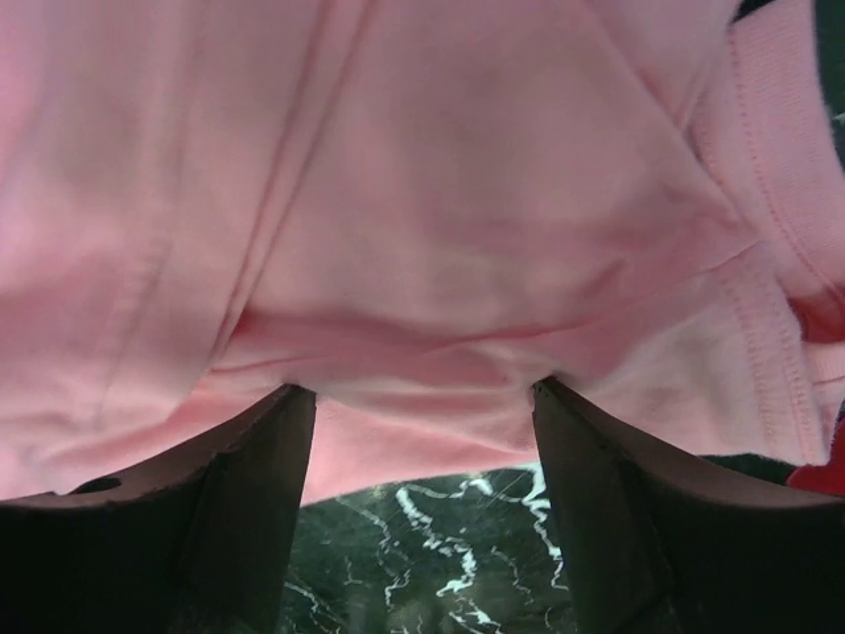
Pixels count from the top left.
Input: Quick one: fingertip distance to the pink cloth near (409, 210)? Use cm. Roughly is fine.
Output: 5cm away.
